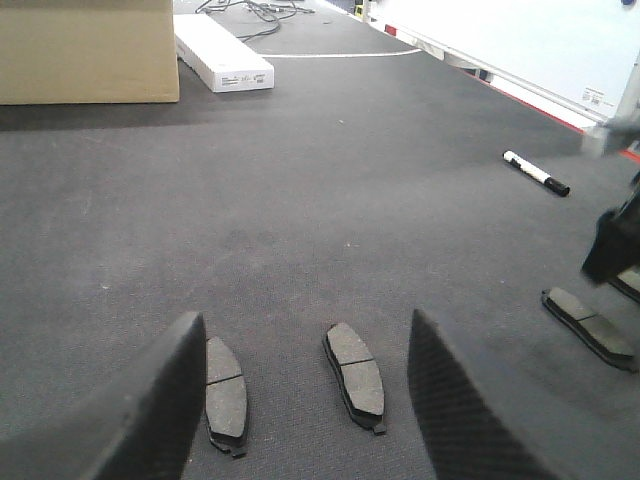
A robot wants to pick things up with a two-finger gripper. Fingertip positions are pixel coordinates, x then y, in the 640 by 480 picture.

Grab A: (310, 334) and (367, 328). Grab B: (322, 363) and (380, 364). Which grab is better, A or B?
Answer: B

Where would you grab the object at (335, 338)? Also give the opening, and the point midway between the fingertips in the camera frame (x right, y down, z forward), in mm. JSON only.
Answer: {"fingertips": [[324, 377], [385, 368]], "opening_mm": 57, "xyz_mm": [42, 134, 433]}

